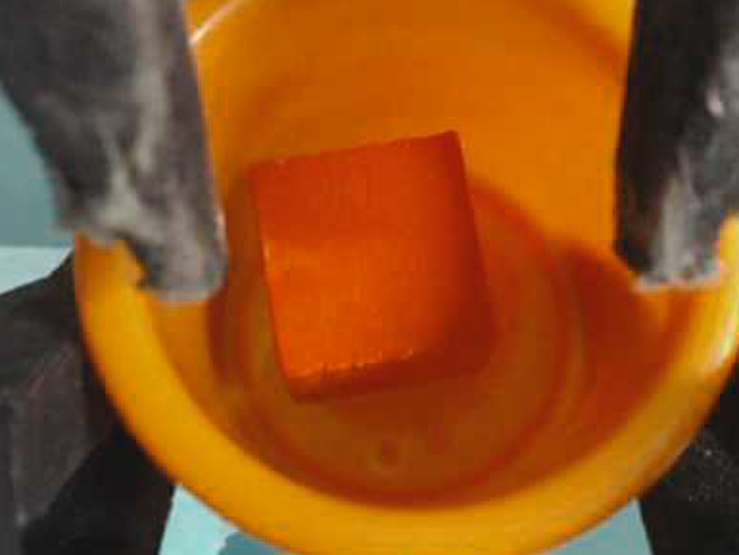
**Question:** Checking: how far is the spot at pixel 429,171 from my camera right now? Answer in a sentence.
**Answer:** The range from the camera to the spot at pixel 429,171 is 11.8 centimetres.

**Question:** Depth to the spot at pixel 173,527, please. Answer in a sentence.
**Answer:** The spot at pixel 173,527 is at a depth of 22.1 centimetres.

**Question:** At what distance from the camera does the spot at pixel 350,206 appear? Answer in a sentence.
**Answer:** The distance between the lens and the spot at pixel 350,206 is 11.7 centimetres.

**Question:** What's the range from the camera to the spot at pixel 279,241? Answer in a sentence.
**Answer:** From the viewpoint of this photo, the spot at pixel 279,241 is 11.7 centimetres away.

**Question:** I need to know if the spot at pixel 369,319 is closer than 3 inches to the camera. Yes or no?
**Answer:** No

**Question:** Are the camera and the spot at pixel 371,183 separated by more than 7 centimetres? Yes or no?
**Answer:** Yes

